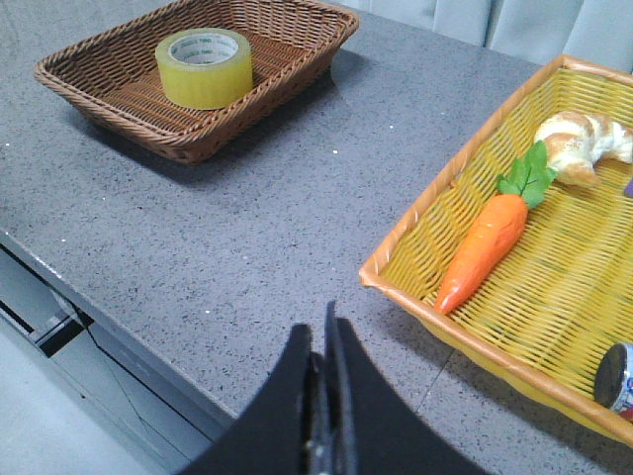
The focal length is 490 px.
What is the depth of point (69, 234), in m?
0.455
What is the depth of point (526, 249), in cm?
43.6
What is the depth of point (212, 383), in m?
0.354
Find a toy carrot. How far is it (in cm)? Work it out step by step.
Position in the image: (497, 228)
Edge pixels: (477, 218), (517, 241)
Size in the image = √((517 - 477)² + (241 - 218)²) = 46 px
True size ≈ 3.8 cm
Distance = focal length × true size / size in the image = 490 × 3.8 / 46 = 40.5 cm
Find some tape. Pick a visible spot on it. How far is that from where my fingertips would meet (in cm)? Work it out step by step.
Where the fingertips would meet: at (326, 359), depth ≈ 11.7 cm
Tape: at (216, 74), depth ≈ 54.8 cm
Forward = object depth - fingertip depth = 54.8 - 11.7 = 43.1 cm
Right of the fingertips ≈ -11.2 cm
Down from the fingertips ≈ -20.1 cm
Straight-line distance = √(forward² + right² + down²) = √(43.1² + (-11.2)² + (-20.1)²) = 48.9 cm
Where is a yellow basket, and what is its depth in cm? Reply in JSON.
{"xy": [539, 326], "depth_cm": 38.1}
